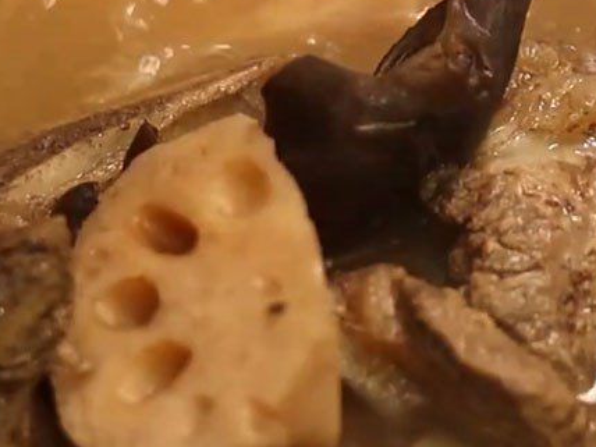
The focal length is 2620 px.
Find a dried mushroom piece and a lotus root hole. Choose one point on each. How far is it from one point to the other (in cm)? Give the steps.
Dried mushroom piece: at (410, 92), depth ≈ 37.1 cm
Lotus root hole: at (153, 371), depth ≈ 34.4 cm
Offset across the image ≈ 4.9 cm
Depth offset = 37.1 - 34.4 = 2.7 cm
Total distance = √(offset across the image² + depth offset²) = √(4.9² + 2.7²) = 5.6 cm
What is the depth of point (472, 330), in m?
0.349
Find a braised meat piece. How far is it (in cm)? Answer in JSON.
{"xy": [567, 224], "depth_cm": 36.6}
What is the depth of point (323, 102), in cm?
36.4
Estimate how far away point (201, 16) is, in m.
0.437
